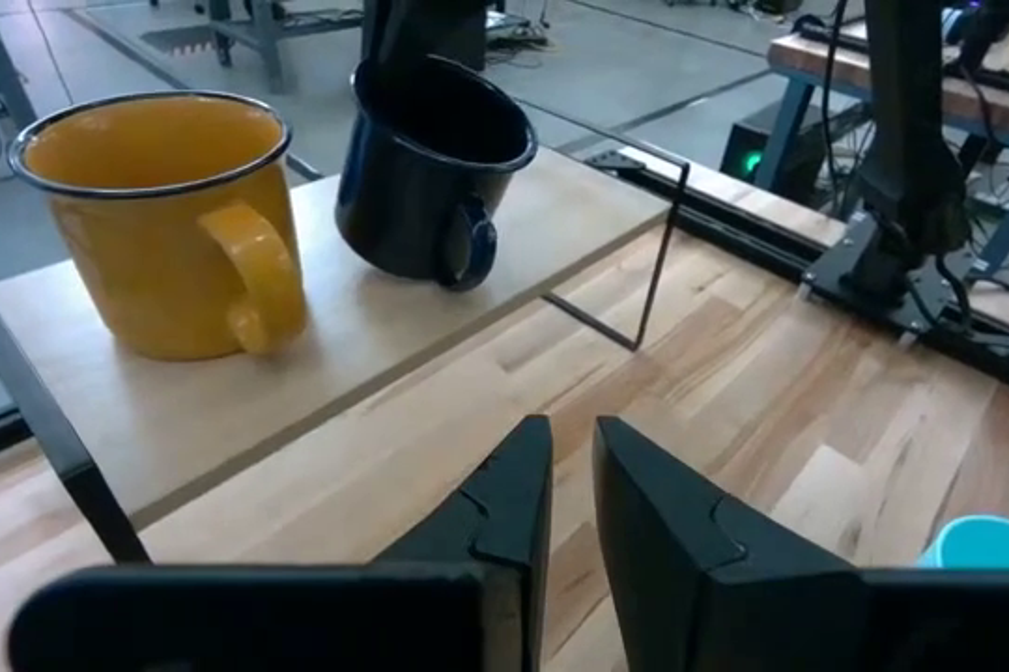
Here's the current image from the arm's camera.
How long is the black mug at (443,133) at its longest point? 0.128 m
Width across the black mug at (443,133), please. 0.087 m
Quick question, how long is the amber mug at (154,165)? 0.136 m
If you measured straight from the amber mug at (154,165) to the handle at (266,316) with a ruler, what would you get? 0.118 m
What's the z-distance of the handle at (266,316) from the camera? 0.261 m
